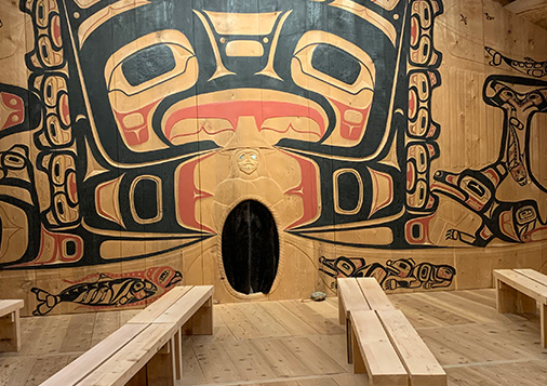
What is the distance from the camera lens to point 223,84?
643 centimetres

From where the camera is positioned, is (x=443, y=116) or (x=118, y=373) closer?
(x=118, y=373)

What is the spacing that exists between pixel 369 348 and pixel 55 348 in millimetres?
2631

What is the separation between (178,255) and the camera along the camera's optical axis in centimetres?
632

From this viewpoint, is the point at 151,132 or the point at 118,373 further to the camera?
the point at 151,132

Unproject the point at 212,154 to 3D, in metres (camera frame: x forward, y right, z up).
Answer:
(6.39, -0.60, 0.38)

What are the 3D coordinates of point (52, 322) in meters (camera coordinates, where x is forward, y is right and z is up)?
(5.71, -1.95, -1.14)

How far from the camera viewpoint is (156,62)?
631 cm

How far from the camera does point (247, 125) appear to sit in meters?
6.45

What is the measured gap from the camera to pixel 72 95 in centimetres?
613

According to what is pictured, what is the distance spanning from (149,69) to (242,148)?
1.19 meters

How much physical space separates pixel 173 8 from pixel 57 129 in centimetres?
164

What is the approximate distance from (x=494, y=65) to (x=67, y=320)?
4.94 metres

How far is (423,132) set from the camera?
22.2 feet

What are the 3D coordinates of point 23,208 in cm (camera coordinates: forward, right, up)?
(599, -232, -14)

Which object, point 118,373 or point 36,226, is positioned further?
point 36,226

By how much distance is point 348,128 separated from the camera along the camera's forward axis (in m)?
6.63

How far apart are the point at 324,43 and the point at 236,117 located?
3.90 feet

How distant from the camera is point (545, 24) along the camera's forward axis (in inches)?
272

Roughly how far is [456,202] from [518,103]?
4.08ft

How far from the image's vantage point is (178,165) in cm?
632
